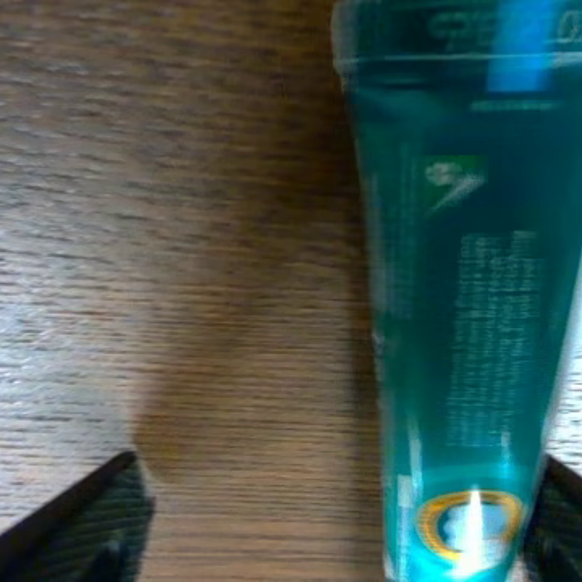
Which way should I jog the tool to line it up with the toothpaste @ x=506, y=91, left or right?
Confirmed: right.
